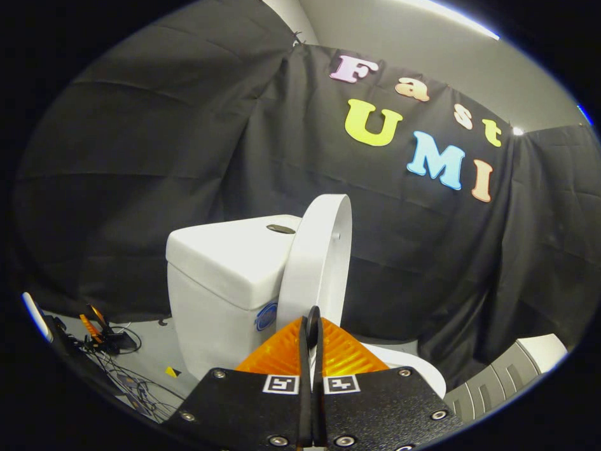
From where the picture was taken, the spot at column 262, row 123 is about 1.018 metres away.
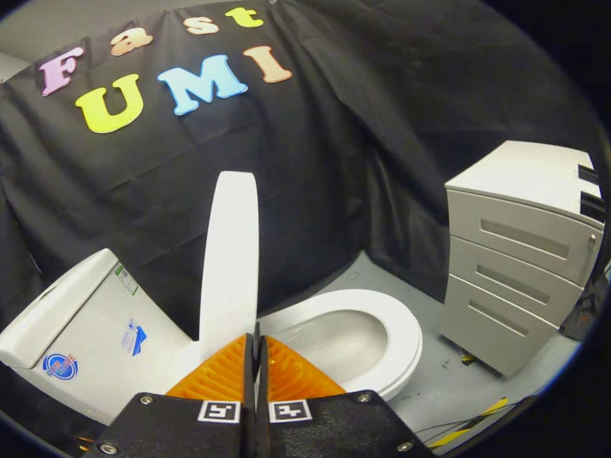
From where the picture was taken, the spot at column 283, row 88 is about 1.078 metres away.
